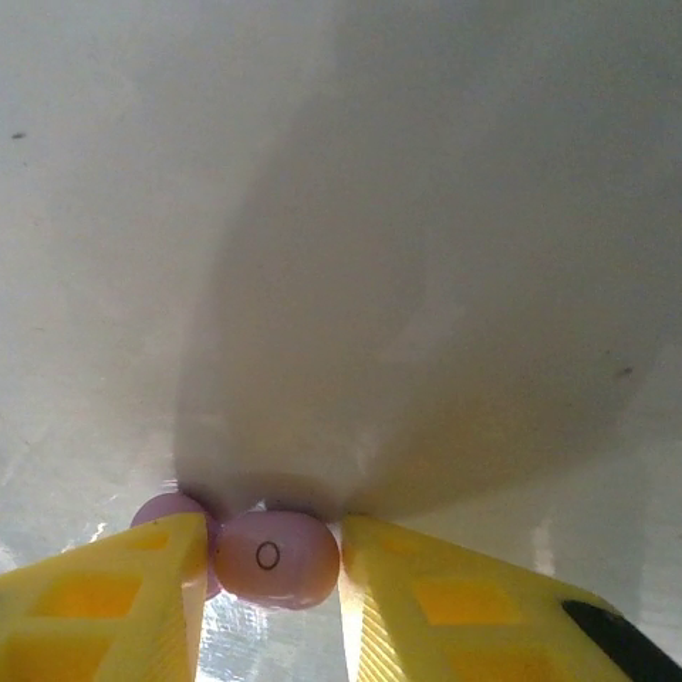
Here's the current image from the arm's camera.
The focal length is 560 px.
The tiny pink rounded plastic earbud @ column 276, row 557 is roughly 0.02 meters across.
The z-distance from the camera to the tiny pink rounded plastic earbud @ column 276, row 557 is 0.09 meters.
